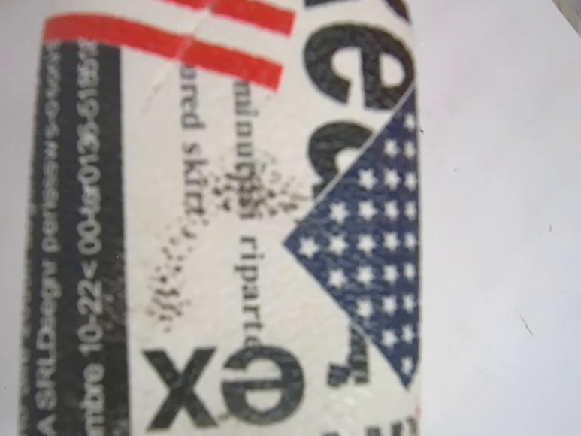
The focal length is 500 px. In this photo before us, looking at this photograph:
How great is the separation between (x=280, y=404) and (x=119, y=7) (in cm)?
5.2

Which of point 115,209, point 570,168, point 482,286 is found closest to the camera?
point 115,209

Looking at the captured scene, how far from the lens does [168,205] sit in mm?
61

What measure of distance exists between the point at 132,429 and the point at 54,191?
0.029 meters

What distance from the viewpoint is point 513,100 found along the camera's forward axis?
0.346 metres

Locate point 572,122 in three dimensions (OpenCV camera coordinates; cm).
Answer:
(17.9, -5.6, 36.3)

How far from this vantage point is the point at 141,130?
0.205ft

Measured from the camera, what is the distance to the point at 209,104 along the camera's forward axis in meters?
0.065

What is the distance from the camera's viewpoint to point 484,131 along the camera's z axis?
326mm

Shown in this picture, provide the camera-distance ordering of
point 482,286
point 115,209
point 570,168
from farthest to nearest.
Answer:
1. point 570,168
2. point 482,286
3. point 115,209

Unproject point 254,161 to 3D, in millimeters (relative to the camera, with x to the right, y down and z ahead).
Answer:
(-5, -6, 66)

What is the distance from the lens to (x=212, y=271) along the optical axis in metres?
0.061

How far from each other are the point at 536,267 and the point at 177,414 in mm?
294

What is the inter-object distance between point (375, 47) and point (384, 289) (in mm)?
31

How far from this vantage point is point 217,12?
0.068 m

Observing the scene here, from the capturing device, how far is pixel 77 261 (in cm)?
5.9

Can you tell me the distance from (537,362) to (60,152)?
0.291 meters

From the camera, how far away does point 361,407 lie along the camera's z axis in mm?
65

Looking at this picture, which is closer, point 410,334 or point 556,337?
point 410,334

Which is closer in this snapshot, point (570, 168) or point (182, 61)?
point (182, 61)

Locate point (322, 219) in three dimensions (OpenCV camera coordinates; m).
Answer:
(0.004, 0.000, 0.067)

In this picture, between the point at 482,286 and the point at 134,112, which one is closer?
the point at 134,112
